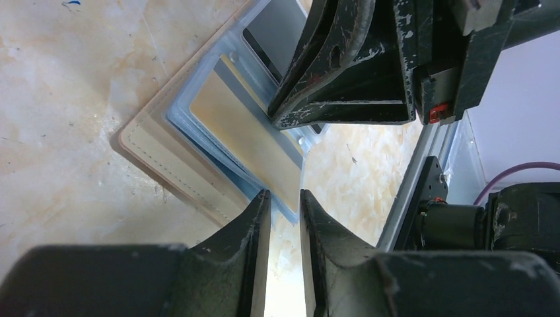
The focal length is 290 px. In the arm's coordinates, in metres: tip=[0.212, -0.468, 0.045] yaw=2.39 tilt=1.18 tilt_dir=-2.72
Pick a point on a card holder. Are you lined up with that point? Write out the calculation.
Card holder: at (166, 166)
Going straight down, the gripper lands at: (248, 196)
Gap right in the picture ≈ -0.051 m
Gap up in the picture ≈ 0.014 m
Picture right, in the arm's axes = (cos(yaw), sin(yaw)) = (cos(2.39), sin(2.39)) = (-0.731, 0.683)
Picture up, in the arm's axes = (-sin(yaw), cos(yaw)) = (-0.683, -0.731)
Move = gap right * picture right + gap up * picture up = -0.051 * (-0.731, 0.683) + 0.014 * (-0.683, -0.731) = (0.028, -0.045) m
Target = tip + move = (0.212, -0.468) + (0.028, -0.045) = (0.240, -0.513) m
Length of the move = sqrt(0.028^2 + (-0.045)^2) = 0.053 m
Lined up (within 0.02 m)? 0.053 >= 0.02, so no
